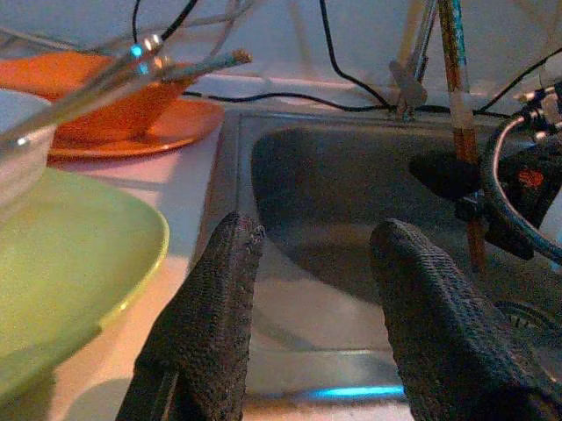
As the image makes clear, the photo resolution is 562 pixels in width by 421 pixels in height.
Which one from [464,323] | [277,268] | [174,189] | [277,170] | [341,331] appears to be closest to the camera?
[464,323]

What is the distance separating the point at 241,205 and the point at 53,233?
0.11 metres

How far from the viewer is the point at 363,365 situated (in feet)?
0.44

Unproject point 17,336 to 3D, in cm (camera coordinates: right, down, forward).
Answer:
(-9.3, 4.5, 12.3)

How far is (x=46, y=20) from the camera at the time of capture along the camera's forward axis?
44.5 cm

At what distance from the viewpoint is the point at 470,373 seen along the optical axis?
0.184ft

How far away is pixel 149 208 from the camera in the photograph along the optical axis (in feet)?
0.65

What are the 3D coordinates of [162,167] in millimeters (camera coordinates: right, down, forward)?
(-99, -34, 290)

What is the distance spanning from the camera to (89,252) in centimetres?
16.6

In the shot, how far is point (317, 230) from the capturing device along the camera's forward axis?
1.642ft

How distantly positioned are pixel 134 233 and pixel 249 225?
11.0 centimetres

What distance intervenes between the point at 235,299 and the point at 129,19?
489mm

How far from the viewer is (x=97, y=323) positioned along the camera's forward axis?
120mm

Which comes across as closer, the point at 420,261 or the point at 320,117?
the point at 420,261

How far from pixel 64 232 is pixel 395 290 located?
0.17m

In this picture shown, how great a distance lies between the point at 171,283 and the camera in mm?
164

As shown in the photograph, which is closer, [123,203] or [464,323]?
[464,323]

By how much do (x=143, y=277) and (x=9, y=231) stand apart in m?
0.09

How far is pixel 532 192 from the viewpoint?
18.4 cm

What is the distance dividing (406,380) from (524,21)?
627 millimetres

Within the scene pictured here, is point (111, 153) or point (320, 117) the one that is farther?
point (320, 117)

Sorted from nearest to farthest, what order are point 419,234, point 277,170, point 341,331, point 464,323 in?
point 464,323 < point 419,234 < point 341,331 < point 277,170

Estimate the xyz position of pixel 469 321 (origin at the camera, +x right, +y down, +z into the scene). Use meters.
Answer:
(0.033, 0.020, 0.061)
